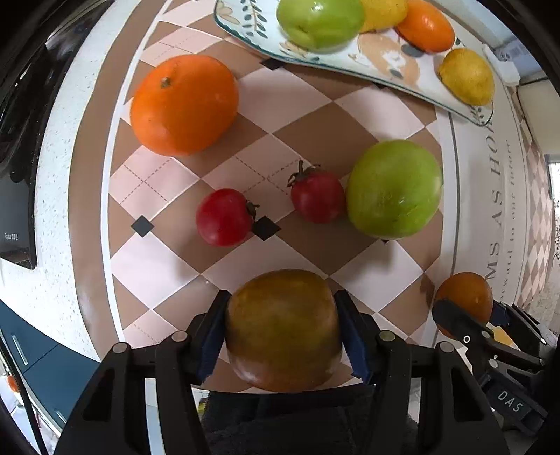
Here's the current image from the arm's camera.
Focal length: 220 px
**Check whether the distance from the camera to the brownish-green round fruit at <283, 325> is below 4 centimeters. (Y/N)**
N

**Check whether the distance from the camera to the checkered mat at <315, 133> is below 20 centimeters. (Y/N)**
Y

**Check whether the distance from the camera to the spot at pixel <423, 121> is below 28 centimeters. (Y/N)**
Y

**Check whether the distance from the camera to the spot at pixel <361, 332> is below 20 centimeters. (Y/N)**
Y

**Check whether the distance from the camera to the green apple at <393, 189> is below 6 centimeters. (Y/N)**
N

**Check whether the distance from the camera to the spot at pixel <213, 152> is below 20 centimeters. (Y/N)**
Y

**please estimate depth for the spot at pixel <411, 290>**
About 14.2 centimeters

